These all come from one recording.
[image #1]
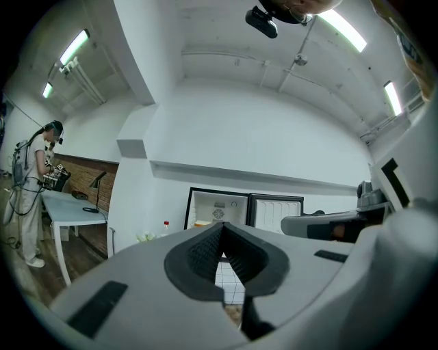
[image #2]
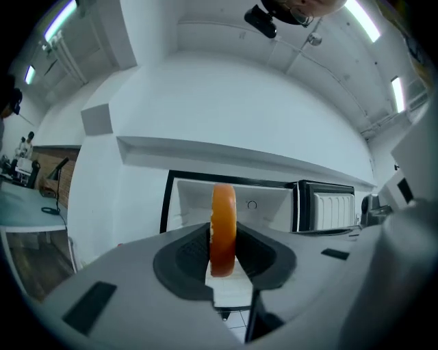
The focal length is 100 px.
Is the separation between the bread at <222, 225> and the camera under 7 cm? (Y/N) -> N.
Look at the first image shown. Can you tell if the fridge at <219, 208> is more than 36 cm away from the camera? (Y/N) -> Y.
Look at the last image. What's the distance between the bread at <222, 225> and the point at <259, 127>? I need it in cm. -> 70.1
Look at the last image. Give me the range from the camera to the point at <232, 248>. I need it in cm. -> 8.6
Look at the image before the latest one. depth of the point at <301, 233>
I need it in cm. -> 10.0
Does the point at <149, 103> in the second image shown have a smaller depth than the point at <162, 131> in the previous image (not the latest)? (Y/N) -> Y.
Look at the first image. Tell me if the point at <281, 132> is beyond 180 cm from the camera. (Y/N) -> N.
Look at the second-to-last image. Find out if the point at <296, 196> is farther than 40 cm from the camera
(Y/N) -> Y.
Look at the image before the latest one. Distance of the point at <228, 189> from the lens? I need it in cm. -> 105.2
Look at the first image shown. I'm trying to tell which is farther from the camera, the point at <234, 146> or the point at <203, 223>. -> point at <234, 146>
